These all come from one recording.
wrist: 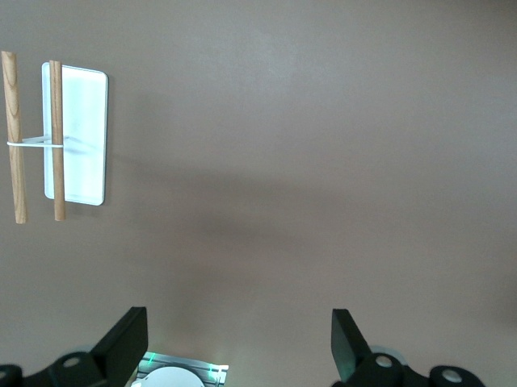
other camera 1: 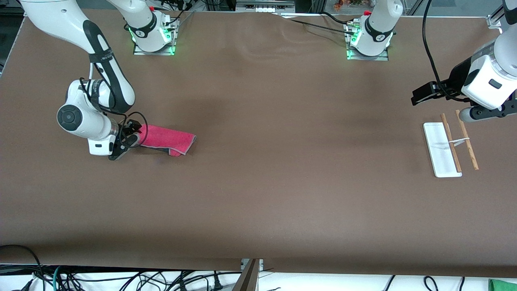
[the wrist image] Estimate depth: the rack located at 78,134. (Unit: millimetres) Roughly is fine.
554 mm.
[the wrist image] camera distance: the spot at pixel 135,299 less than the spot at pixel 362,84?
No.
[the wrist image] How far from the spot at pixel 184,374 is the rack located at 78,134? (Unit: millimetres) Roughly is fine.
541 mm.
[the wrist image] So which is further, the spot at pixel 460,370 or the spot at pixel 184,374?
The spot at pixel 184,374.
